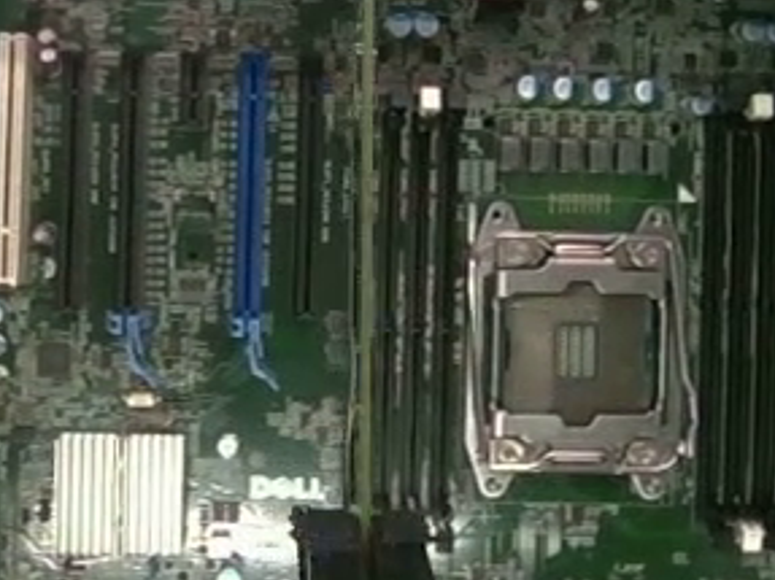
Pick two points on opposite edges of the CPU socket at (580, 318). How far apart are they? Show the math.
Physical size ~ 8.3 cm
Opposite edges: (580, 233), (580, 473)
Size in pixels = 473 - 233 = 240 px
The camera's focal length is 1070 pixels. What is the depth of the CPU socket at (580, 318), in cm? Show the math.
Depth = focal length * physical size / size in pixels = 1070 * 8.3 / 240 = 37.0 cm
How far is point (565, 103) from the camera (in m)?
0.374
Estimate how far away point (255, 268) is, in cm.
36.3
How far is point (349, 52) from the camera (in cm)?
37.5
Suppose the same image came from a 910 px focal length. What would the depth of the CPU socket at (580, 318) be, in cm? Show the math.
Depth = focal length * physical size / size in pixels = 910 * 8.3 / 240 = 31.5 cm
